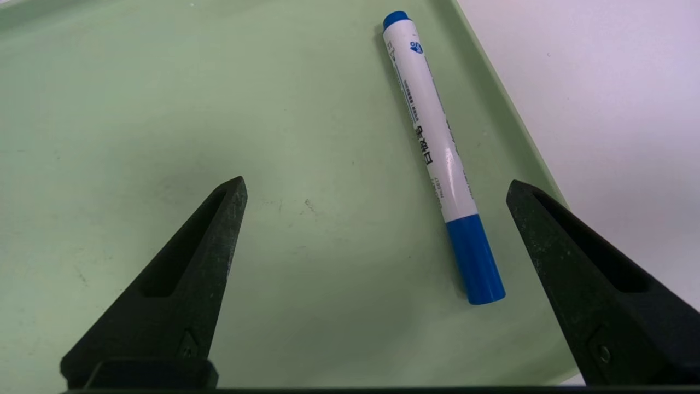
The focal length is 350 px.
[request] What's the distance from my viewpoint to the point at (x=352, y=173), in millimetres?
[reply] 175 millimetres, roughly.
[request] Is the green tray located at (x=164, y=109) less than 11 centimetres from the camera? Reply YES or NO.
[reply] NO
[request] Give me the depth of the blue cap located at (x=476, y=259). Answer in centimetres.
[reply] That's 15.4 centimetres.
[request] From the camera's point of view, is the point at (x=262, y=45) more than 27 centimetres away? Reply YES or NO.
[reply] NO
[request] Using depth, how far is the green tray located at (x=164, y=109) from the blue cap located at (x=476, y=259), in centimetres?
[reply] Best guess: 16.9 centimetres.
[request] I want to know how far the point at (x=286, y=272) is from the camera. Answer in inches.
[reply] Close to 6.6 inches.
